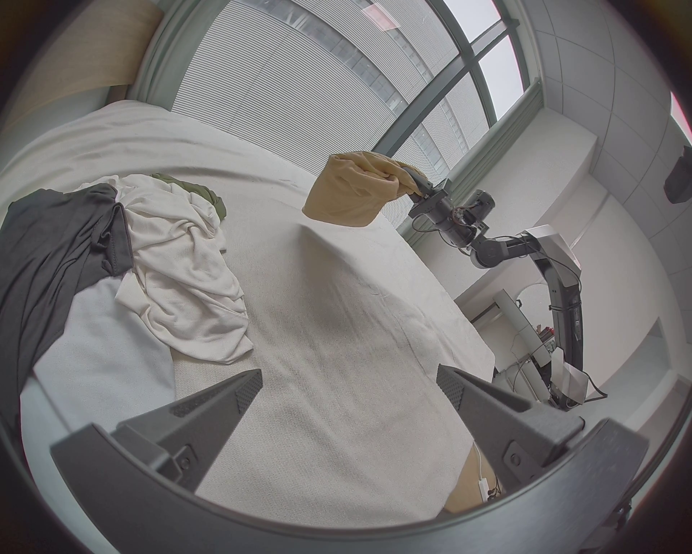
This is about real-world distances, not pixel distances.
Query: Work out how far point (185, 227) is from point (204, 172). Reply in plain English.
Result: The distance from point (185, 227) to point (204, 172) is 28.8 centimeters.
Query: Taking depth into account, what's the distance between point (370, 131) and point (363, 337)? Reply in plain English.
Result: Going straight from point (370, 131) to point (363, 337) covers 143.1 centimeters.
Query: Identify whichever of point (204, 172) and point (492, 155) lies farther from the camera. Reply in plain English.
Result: Of point (204, 172) and point (492, 155), the one with the larger depth is point (492, 155).
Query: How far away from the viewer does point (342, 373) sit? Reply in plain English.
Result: By my estimate, point (342, 373) is 25.6 centimeters from the camera.
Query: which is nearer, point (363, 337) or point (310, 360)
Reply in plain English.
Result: In the depth comparison of point (363, 337) and point (310, 360), the closer one is point (310, 360).
